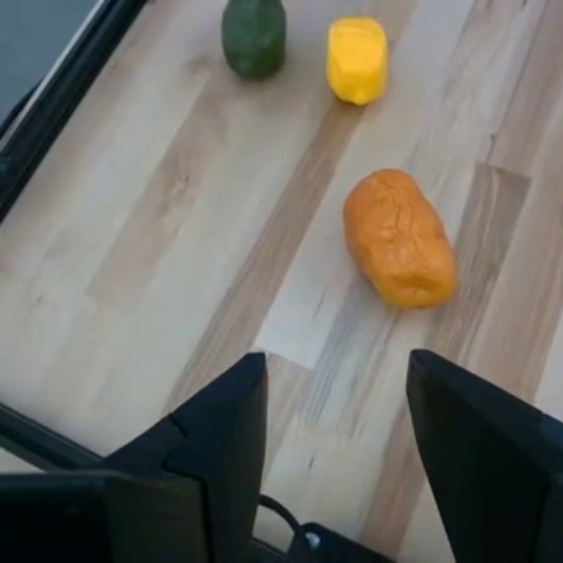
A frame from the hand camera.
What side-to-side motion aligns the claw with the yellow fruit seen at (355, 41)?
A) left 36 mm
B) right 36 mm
B) right 36 mm
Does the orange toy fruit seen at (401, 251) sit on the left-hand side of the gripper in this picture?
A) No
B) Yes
A) No
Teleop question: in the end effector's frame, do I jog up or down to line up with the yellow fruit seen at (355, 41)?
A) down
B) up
B) up
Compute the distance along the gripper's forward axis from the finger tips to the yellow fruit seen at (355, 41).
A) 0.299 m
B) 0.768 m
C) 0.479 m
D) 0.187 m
A) 0.299 m
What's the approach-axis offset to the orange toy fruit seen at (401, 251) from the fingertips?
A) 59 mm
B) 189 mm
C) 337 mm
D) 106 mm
B) 189 mm
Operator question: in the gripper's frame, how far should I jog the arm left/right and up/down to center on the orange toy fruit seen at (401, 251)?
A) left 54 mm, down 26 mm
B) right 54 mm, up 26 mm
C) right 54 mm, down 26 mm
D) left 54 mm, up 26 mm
C) right 54 mm, down 26 mm
